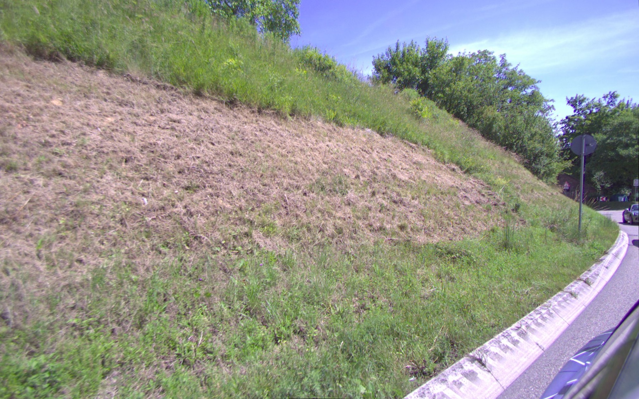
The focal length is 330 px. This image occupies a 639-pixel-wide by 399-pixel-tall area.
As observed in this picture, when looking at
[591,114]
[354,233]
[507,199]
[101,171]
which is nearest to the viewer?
[101,171]

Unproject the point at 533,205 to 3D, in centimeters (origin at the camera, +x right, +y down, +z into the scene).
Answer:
(696, 32, 1054)

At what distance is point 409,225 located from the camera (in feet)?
19.8

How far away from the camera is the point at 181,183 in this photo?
13.6ft

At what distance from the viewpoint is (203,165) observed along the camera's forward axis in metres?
4.73

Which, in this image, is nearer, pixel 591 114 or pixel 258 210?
pixel 258 210

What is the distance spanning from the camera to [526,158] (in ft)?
76.4

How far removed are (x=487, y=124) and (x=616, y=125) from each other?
98.9 ft

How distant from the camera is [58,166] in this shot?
3471mm

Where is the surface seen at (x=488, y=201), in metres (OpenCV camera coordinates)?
(4.98, 0.16, 9.50)

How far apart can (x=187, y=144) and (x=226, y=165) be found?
633 mm

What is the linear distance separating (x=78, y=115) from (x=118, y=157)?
37.4 inches

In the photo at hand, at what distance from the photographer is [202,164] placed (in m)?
4.70

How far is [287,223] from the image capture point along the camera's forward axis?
442 centimetres

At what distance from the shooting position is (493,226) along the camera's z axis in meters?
7.57

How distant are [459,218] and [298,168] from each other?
387 cm

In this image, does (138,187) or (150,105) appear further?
(150,105)

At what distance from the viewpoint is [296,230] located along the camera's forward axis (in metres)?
4.41

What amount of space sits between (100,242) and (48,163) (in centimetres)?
122

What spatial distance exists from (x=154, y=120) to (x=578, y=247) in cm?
912

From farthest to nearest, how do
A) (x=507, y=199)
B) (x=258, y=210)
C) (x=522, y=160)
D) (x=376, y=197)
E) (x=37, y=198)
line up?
(x=522, y=160), (x=507, y=199), (x=376, y=197), (x=258, y=210), (x=37, y=198)

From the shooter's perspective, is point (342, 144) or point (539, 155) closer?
point (342, 144)

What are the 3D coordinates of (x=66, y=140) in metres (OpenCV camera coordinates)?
(-2.93, -0.63, 3.89)
